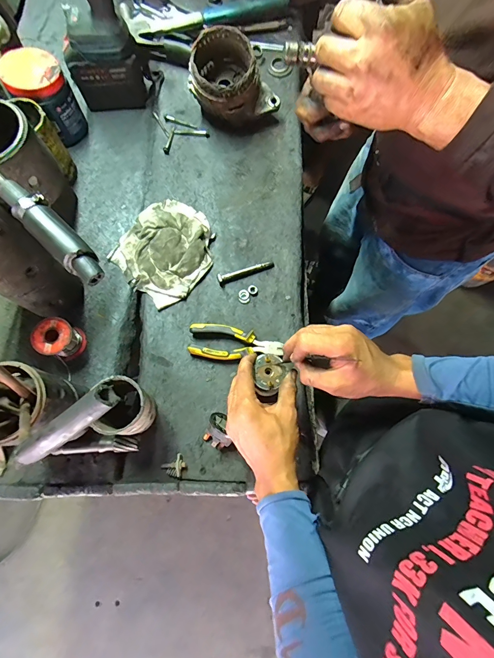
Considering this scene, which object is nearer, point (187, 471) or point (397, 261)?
point (187, 471)

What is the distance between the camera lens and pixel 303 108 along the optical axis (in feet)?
1.560

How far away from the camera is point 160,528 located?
1.254 m

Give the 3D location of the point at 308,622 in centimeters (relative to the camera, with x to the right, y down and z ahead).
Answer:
(5.5, 26.1, 28.8)

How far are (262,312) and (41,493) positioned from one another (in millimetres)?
413

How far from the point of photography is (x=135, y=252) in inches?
21.61

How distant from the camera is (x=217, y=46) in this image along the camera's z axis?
0.586m

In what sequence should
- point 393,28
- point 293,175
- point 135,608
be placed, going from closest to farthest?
point 393,28, point 293,175, point 135,608

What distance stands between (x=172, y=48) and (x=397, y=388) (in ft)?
2.464

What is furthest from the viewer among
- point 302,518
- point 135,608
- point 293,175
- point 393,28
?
point 135,608

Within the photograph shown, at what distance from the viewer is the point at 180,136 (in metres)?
0.631

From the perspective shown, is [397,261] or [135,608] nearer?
[397,261]

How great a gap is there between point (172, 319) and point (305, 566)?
37.6cm

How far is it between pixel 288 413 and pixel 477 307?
1556mm

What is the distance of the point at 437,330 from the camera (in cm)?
150.5

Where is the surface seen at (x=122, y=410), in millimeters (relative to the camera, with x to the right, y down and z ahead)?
(-193, 127, 505)

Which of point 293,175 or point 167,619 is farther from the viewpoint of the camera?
point 167,619

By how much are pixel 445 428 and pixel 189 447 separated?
33.3 cm

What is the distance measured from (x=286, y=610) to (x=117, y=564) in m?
1.217

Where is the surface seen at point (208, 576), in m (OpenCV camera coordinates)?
(-0.144, 0.934, 1.226)

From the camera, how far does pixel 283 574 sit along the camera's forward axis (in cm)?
32.1

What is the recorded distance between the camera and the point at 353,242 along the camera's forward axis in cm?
86.3

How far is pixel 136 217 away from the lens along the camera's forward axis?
1.890 feet
